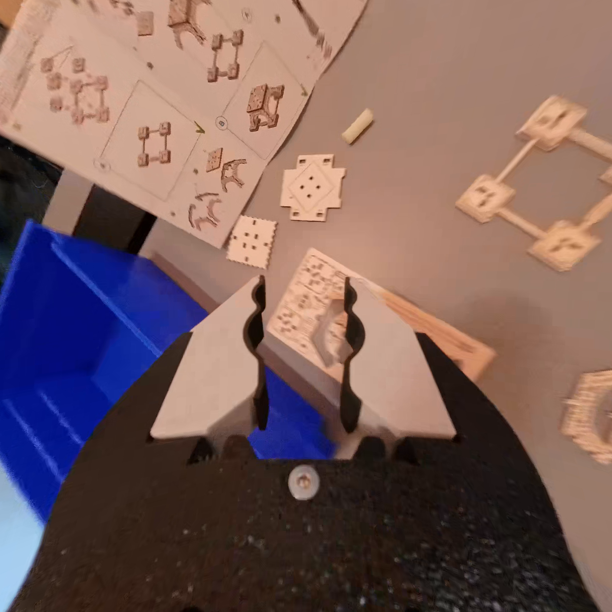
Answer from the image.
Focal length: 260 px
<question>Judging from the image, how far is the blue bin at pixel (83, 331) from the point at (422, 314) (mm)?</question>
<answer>roughly 362 mm</answer>
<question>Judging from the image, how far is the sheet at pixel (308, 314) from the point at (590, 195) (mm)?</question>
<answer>roughly 213 mm</answer>
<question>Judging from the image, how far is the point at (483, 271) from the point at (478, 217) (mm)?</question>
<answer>roughly 40 mm</answer>
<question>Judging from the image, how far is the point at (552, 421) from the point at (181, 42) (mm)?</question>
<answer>roughly 372 mm</answer>
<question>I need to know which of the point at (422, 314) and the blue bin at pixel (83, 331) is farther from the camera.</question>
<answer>the blue bin at pixel (83, 331)</answer>
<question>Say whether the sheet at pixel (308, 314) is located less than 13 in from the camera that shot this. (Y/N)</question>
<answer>Y</answer>
